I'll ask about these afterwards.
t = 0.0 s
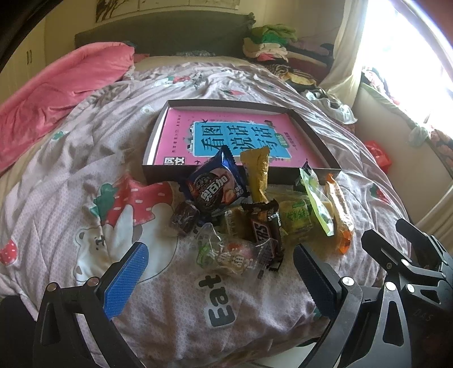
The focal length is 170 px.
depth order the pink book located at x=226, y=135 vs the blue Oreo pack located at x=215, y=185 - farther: the pink book
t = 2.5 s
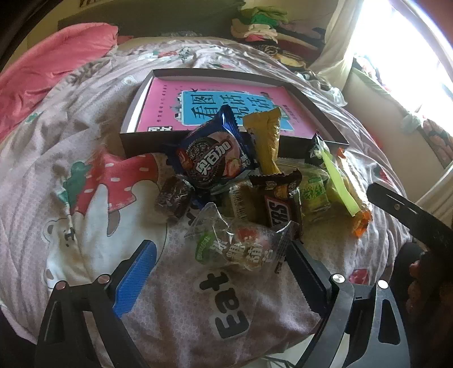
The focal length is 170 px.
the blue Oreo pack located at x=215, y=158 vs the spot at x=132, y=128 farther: the spot at x=132, y=128
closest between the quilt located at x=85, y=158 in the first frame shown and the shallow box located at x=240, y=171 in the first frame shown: the shallow box
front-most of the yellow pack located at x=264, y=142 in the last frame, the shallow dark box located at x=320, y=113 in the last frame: the yellow pack
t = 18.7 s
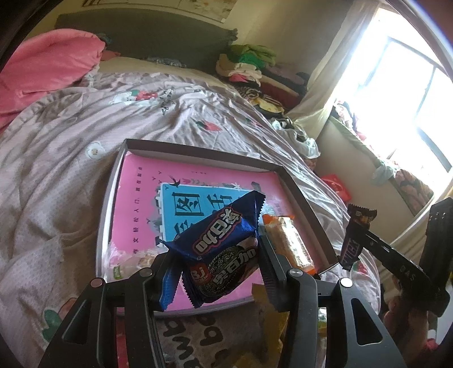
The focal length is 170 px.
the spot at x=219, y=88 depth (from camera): 78.7 cm
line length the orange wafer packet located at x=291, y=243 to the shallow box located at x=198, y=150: 20.1 cm
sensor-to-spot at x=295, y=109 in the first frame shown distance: 46.6 cm
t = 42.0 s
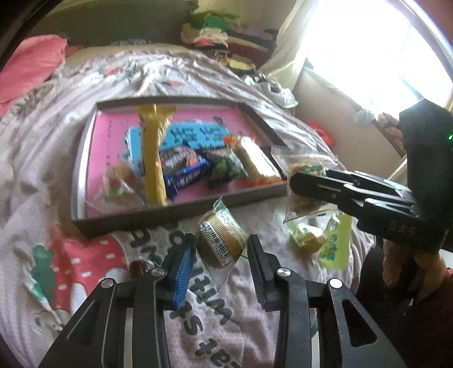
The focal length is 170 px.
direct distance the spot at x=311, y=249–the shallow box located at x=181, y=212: 16.1 cm
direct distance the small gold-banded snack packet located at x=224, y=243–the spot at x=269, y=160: 18.1 cm
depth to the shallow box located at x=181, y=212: 16.0 cm
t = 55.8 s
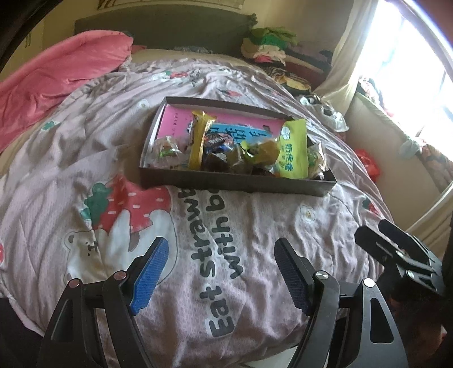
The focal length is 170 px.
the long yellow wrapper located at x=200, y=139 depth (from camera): 22.1 cm
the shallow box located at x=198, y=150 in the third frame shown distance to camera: 27.8 cm
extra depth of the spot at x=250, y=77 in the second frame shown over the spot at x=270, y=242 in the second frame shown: 20.6 cm
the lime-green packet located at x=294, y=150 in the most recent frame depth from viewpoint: 20.8 cm
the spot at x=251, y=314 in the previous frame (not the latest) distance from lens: 13.8 cm
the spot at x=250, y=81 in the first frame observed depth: 67.0 cm
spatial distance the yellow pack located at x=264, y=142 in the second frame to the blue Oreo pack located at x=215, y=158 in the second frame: 4.5 cm
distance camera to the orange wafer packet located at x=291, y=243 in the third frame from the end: 21.2 cm
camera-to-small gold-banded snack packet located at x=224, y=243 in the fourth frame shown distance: 10.5 cm
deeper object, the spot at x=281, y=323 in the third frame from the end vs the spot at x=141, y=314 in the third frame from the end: the spot at x=281, y=323 in the third frame from the end
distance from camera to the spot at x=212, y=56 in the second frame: 50.4 cm
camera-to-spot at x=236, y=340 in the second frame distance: 9.5 cm
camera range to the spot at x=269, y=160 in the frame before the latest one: 25.2 cm
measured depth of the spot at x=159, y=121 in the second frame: 20.5 cm
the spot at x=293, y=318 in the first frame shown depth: 13.3 cm
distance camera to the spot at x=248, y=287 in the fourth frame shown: 15.6 cm
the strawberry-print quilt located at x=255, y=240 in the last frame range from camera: 19.9 cm
